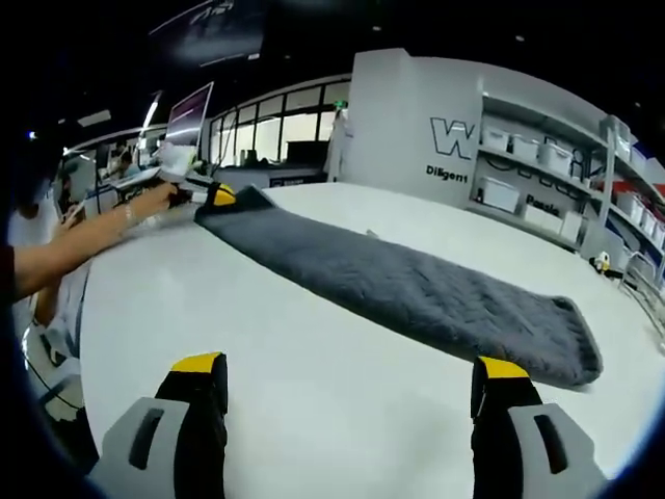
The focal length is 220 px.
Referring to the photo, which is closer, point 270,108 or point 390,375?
point 390,375

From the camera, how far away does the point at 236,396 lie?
0.108 metres

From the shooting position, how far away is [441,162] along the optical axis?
2278 mm

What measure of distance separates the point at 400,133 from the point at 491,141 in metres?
1.170

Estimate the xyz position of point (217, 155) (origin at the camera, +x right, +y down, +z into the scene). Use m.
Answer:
(-3.725, -3.049, 5.131)

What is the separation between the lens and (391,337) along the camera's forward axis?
179mm

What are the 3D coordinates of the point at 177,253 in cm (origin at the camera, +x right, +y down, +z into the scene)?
(-26.0, -1.0, 26.8)

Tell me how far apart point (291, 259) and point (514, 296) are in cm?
30.6

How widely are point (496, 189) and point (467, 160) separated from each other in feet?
1.999

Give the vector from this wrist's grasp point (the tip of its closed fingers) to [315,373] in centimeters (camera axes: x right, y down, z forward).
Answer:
(-3.2, 2.4, 1.0)

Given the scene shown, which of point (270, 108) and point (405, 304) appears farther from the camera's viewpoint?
point (270, 108)

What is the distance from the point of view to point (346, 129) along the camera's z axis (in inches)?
96.02

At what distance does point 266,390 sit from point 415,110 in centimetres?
293.4

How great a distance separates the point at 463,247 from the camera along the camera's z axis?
0.414 m

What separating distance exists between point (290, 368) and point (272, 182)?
7.905 ft

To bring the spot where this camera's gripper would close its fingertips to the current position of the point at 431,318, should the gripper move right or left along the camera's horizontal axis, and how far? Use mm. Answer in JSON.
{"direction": "right", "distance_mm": 70}

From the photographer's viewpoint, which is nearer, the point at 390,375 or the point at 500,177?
the point at 390,375

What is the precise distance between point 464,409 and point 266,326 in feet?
0.558

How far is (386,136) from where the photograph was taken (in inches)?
95.77

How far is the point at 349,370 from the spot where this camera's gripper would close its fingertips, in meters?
0.030

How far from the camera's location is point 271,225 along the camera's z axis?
0.389m

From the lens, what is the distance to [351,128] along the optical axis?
253.6 cm

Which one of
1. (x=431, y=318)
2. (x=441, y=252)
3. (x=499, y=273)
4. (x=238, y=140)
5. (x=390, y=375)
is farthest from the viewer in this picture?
(x=238, y=140)

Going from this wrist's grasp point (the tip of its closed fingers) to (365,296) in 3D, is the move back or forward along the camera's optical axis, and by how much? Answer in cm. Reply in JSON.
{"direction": "forward", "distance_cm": 9.0}

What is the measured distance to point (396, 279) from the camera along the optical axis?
0.826ft

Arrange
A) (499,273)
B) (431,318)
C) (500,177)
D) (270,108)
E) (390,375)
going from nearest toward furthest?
(390,375)
(431,318)
(499,273)
(500,177)
(270,108)

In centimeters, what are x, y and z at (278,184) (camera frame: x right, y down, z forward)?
(-74.4, -84.7, 230.7)
